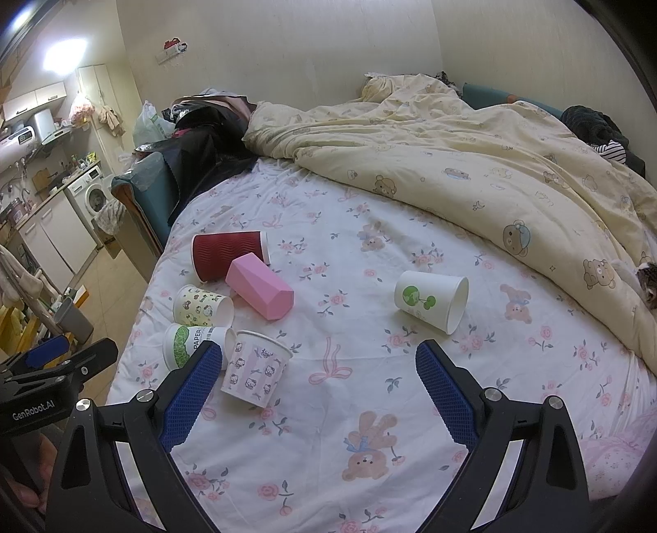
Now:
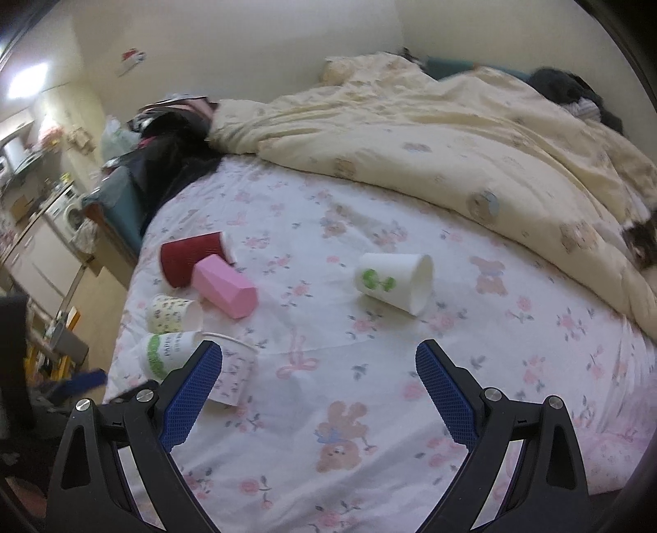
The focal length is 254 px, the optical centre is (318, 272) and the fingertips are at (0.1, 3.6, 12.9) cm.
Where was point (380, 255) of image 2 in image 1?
[422, 273]
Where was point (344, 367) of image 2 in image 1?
[378, 379]
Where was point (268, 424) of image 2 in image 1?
[295, 428]
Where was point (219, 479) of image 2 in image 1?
[236, 481]
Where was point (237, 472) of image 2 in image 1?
[257, 475]
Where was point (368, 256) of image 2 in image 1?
[410, 274]
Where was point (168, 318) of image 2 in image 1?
[198, 311]
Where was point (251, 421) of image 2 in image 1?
[276, 424]
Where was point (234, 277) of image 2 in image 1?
[272, 278]
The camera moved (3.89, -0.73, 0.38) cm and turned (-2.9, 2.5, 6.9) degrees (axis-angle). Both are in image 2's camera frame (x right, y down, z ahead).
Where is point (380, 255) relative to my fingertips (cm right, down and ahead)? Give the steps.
In image 1: (422, 273)
Lens distortion: too large to triangulate
Depth by eye: about 29.3 cm
Right of the camera: about 7.3 cm
Down from the camera: about -2.1 cm
Offset = (right, down, depth) - fingertips = (7.3, -2.1, 29.3) - (0.1, 3.6, 12.9) = (7.2, -5.7, 16.4) cm
Is that point where the fingertips would close? no
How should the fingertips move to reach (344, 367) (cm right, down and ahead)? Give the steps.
In image 1: (378, 379)
Lens distortion: too large to triangulate
Depth by eye: about 26.2 cm
Right of the camera: about 2.9 cm
Down from the camera: about 10.4 cm
Offset = (right, down, depth) - fingertips = (2.9, 10.4, 26.2) - (0.1, 3.6, 12.9) = (2.8, 6.8, 13.3) cm
Is that point where the fingertips would close? no
